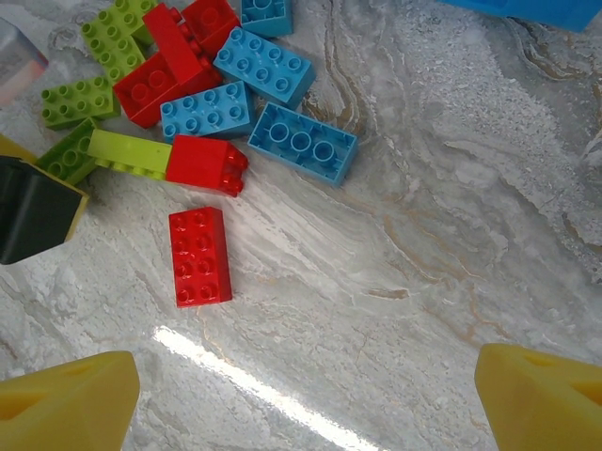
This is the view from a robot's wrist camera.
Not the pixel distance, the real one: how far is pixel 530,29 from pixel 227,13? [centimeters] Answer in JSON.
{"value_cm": 20.1}
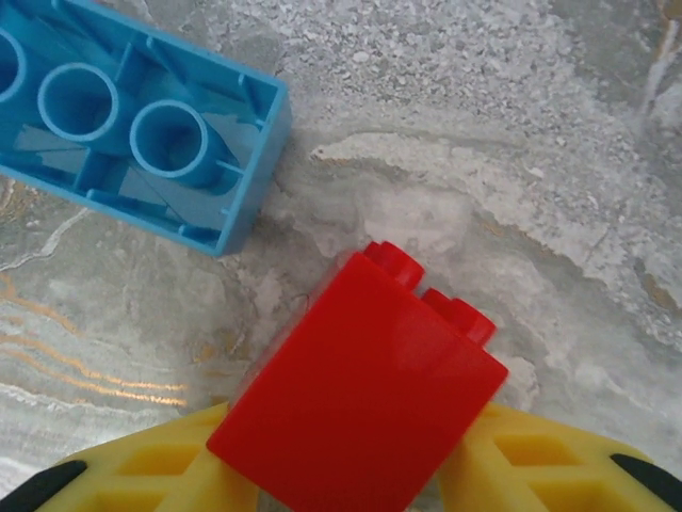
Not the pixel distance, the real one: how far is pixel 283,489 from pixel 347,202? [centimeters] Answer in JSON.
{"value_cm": 5.8}
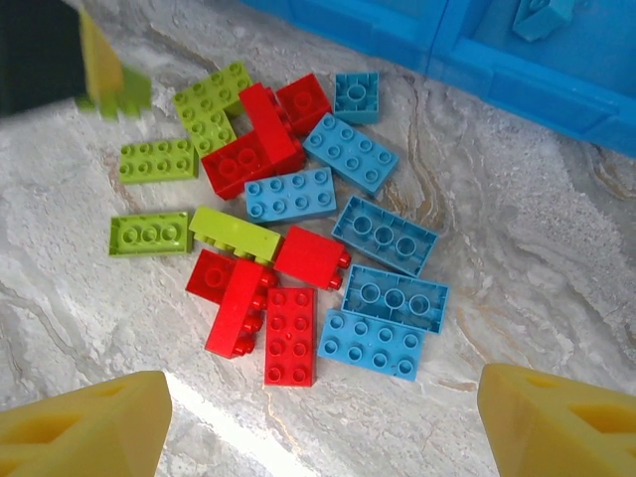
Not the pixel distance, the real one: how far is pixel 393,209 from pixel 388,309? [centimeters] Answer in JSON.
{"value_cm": 7.3}
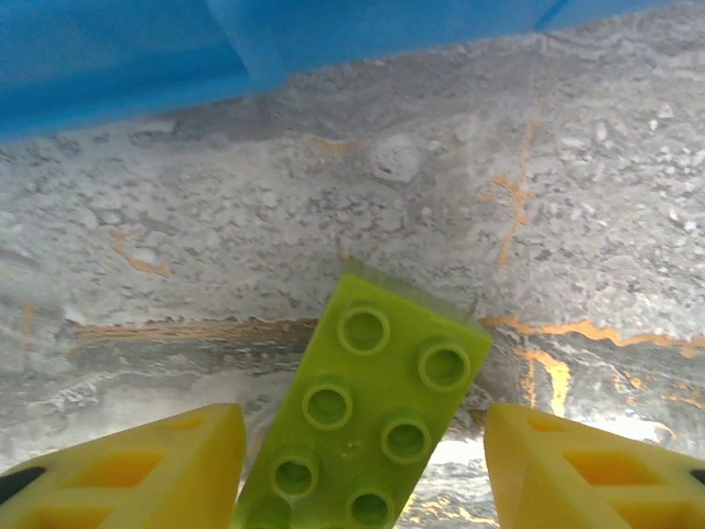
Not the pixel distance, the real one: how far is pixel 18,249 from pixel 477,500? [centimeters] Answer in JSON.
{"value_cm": 12.7}
